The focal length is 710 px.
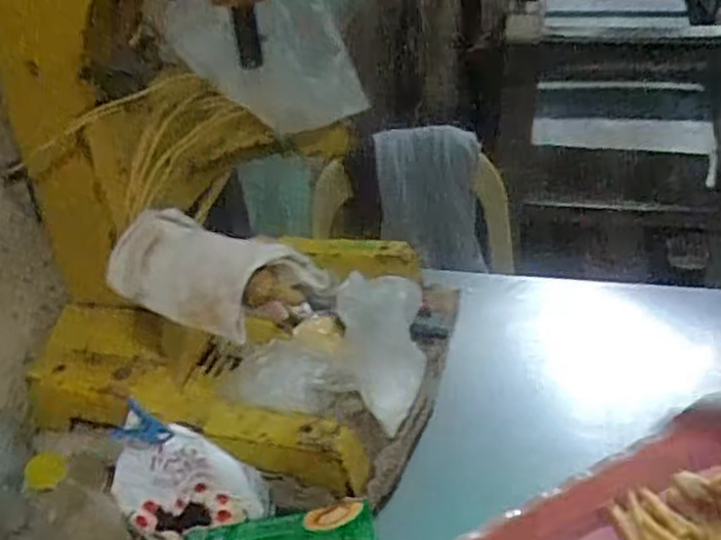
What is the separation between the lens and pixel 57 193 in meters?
0.663

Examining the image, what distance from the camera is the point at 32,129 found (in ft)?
2.119

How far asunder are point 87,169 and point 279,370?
0.842 feet

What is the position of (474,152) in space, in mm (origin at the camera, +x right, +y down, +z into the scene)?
(222, -228, 1375)

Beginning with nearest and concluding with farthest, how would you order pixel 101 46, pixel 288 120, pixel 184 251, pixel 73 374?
pixel 184 251 → pixel 101 46 → pixel 73 374 → pixel 288 120

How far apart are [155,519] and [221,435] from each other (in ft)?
0.294

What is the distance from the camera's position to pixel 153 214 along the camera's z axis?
0.604 metres

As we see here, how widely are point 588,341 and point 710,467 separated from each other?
1.105ft

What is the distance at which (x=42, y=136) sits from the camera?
0.647 m

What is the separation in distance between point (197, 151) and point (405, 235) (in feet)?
2.903

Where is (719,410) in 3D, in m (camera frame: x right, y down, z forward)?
(0.331, 0.130, 0.650)

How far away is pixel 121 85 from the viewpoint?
2.125ft

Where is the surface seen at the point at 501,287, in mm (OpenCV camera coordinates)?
(192, 24, 964)

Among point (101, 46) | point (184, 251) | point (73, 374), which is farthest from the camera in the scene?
point (73, 374)

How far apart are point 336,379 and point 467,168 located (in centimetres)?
77.6

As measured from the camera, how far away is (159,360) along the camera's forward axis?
73.7 centimetres

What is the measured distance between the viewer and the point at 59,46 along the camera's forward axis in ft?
1.878

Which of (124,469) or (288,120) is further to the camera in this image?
(288,120)

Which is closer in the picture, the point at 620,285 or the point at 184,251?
the point at 184,251

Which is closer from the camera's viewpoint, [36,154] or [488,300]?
[36,154]

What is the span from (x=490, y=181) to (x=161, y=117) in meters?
0.900

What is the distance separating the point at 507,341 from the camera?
0.965 meters

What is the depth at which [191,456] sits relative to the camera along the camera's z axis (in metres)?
0.586
